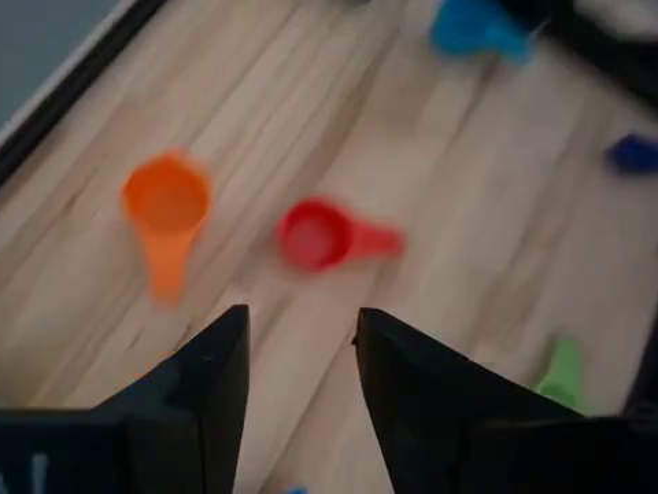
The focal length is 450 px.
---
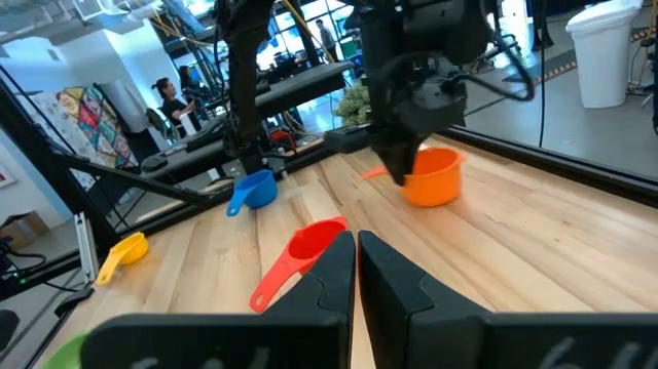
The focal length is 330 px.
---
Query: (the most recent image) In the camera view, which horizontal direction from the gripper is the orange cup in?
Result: right
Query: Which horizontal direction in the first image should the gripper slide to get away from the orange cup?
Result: right
